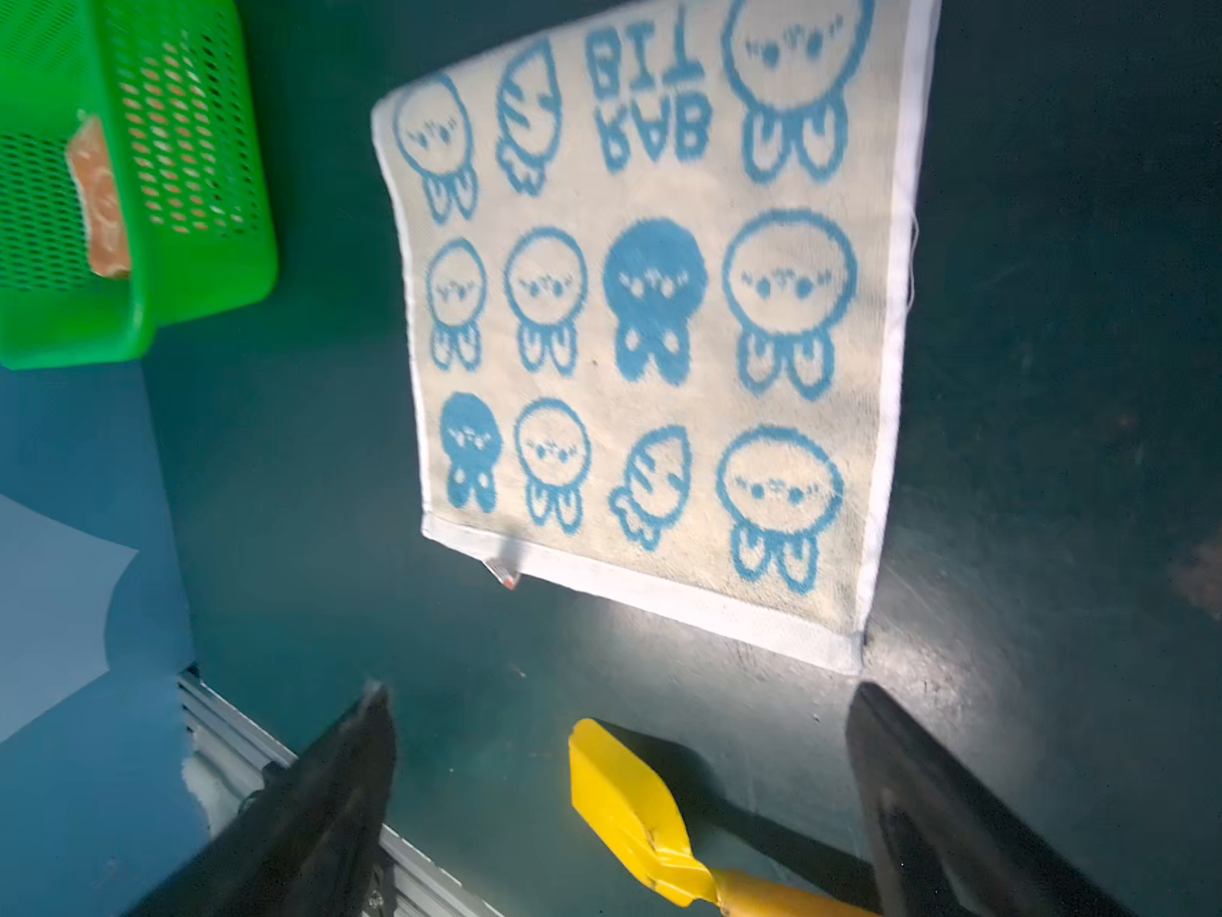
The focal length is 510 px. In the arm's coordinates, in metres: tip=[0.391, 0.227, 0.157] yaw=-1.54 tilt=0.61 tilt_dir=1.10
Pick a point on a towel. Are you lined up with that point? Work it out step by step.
Towel: at (653, 176)
Going straight down, the gripper lands at: (781, 497)
Gap right in the image ≈ -0.060 m
Gap up in the image ≈ 0.125 m
Image right, in the arm's axes = (cos(yaw), sin(yaw)) = (cos(-1.54), sin(-1.54)) = (0.031, -1.000)
Image up, in the arm's axes = (-sin(yaw), cos(yaw)) = (1.000, 0.031)
Move = gap right × image right + gap up × image up = -0.060 × (0.031, -1.000) + 0.125 × (1.000, 0.031) = (0.123, 0.064) m
New position = tip + move = (0.391, 0.227) + (0.123, 0.064) = (0.514, 0.291) m
Length of the move = √(0.123² + 0.064²) = 0.139 m
Lined up (within 0.02 m)? 0.139 ≥ 0.02, so no
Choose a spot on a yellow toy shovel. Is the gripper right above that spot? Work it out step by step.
Yellow toy shovel: at (622, 797)
Going straight down, the gripper lands at: (781, 497)
Gap right in the image ≈ -0.066 m
Gap up in the image ≈ -0.156 m
Image right, in the arm's axes = (cos(yaw), sin(yaw)) = (cos(-1.54), sin(-1.54)) = (0.031, -1.000)
Image up, in the arm's axes = (-sin(yaw), cos(yaw)) = (1.000, 0.031)
Move = gap right × image right + gap up × image up = -0.066 × (0.031, -1.000) + (-0.156) × (1.000, 0.031) = (-0.158, 0.061) m
New position = tip + move = (0.391, 0.227) + (-0.158, 0.061) = (0.233, 0.288) m
Length of the move = √((-0.158)² + 0.061²) = 0.169 m
Lined up (within 0.02 m)? 0.169 ≥ 0.02, so no
